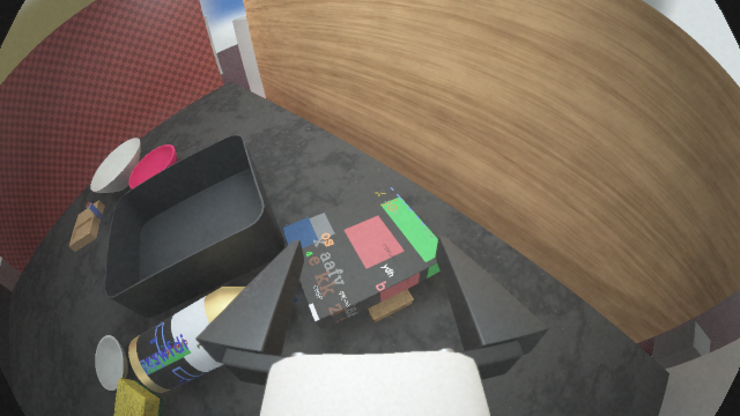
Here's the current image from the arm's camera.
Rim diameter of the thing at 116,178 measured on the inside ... 16 cm
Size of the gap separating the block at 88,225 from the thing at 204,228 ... 17 cm
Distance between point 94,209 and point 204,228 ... 31 cm
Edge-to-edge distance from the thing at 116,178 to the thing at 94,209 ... 3 cm
